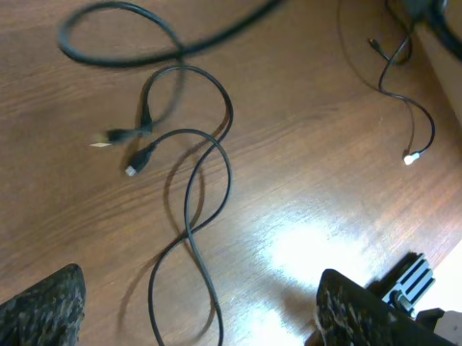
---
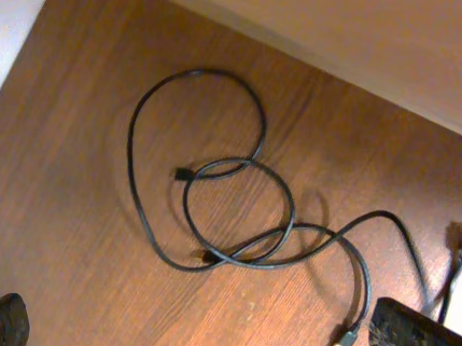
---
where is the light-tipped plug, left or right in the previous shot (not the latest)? left
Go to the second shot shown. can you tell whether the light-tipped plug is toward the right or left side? right
